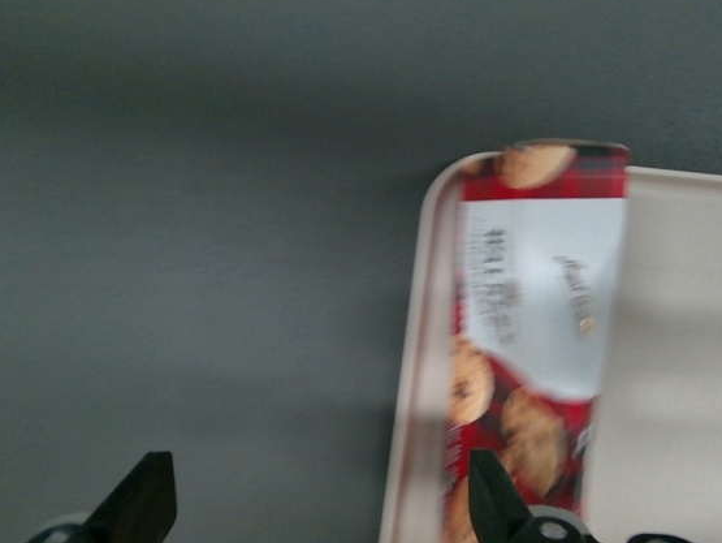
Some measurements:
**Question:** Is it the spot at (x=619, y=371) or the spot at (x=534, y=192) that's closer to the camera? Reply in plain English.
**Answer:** Of the spot at (x=619, y=371) and the spot at (x=534, y=192), the shallower in depth is the spot at (x=534, y=192).

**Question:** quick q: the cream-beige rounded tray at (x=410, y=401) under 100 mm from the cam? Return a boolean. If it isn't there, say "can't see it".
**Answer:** false

